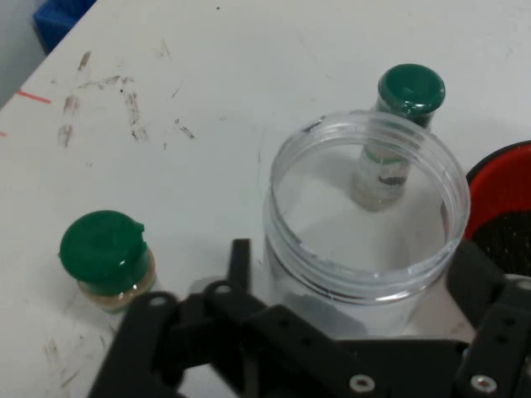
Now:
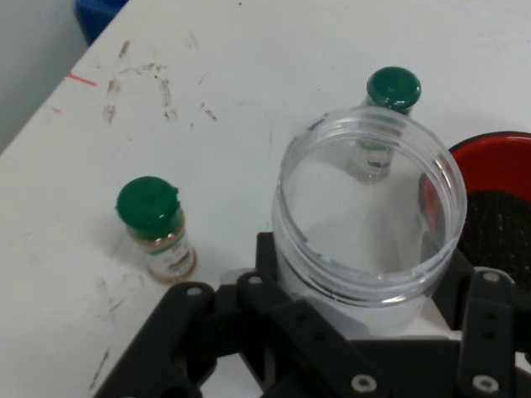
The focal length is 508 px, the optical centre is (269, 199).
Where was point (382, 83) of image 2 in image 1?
[397, 83]
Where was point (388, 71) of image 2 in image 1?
[404, 68]
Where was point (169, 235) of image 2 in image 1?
[135, 287]
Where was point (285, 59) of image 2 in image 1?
[272, 67]
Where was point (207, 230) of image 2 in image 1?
[186, 273]
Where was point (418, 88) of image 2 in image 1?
[442, 90]
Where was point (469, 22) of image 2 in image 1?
[478, 21]
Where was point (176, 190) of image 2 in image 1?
[141, 227]
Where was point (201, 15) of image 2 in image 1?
[174, 21]
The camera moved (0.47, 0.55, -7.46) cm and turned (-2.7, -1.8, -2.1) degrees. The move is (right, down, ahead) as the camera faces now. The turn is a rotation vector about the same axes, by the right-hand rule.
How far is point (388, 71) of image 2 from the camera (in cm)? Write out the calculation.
In image 1: (404, 68)
Lens distortion: small
Without the rotation = (404, 68) rotated by (2.7, 1.8, 2.1) degrees = (428, 46)
Shift in x = 428 - 388 = 40 px
Pixels from centre = 428 - 269 = 159 px
Depth = (focal length · move right - pixels from centre · move ahead) / shift = (508 · 0.47 - 159 · (-7.46)) / 40 = (238.76 - (-1186.14)) / 40 = 1424.9 / 40 = 35.6 cm
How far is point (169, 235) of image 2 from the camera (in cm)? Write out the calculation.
In image 1: (135, 287)
Lens distortion: small
Without the rotation = (135, 287) rotated by (2.7, 1.8, 2.1) degrees = (150, 257)
Shift in y = 257 - 235 = 22 px
Pixels from centre = 257 - 199 = 58 px
Depth = (focal length · move down - pixels from centre · move ahead) / shift = (508 · 0.55 - 58 · (-7.46)) / 22 = (279.4 - (-432.68)) / 22 = 712.08 / 22 = 32.4 cm
